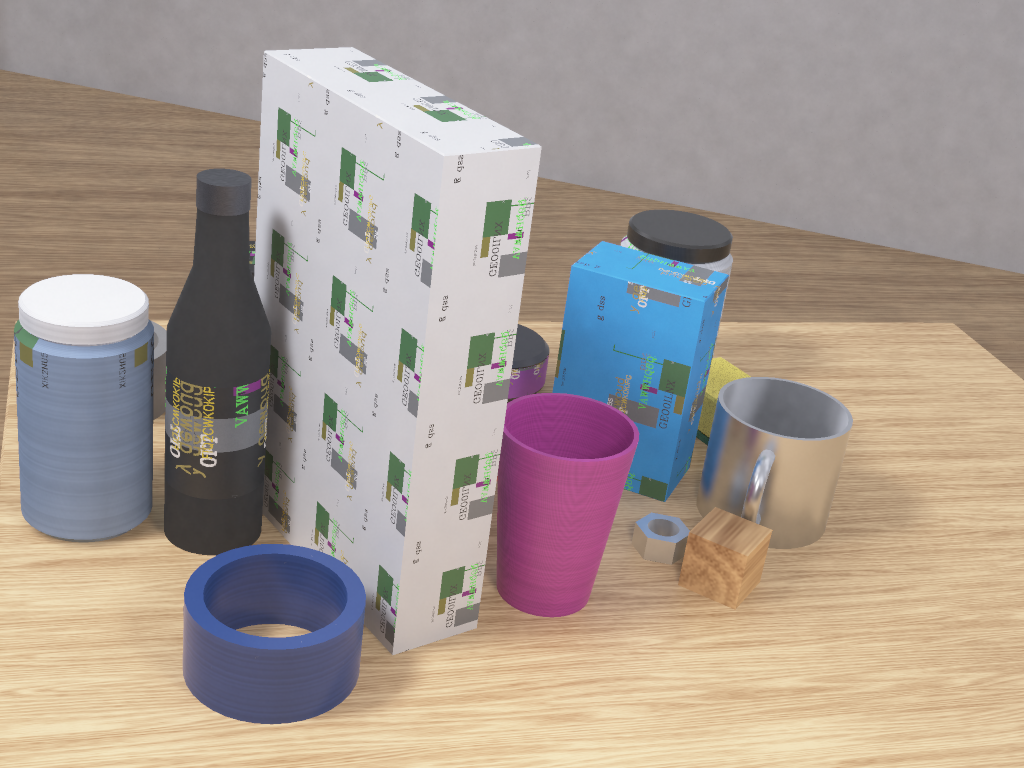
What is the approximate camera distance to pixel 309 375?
0.815 m

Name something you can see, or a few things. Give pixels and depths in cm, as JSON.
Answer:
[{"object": "jar", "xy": [85, 406], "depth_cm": 80.5}, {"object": "bottle", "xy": [217, 381], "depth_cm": 80.4}]

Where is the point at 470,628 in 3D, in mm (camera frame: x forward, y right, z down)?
(819, -24, 142)

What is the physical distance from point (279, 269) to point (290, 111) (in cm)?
9.6

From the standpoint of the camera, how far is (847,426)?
0.931 metres

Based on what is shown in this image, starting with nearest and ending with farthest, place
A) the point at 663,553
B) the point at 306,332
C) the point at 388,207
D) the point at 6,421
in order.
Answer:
the point at 388,207, the point at 306,332, the point at 663,553, the point at 6,421

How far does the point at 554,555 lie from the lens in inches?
32.11

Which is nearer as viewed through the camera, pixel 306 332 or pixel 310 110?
pixel 310 110

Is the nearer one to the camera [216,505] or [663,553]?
[216,505]

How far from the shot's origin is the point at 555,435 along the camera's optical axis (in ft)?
2.818

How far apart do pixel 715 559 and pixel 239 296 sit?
0.329m

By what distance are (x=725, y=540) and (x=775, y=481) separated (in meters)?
0.073

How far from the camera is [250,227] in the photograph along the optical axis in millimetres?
3112

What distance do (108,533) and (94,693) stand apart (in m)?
0.139

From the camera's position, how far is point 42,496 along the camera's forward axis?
0.835 meters

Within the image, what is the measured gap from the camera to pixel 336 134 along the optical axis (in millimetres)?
740

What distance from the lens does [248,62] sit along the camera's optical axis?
375.9cm

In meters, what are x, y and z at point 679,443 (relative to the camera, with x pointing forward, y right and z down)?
(0.966, 0.115, 0.041)
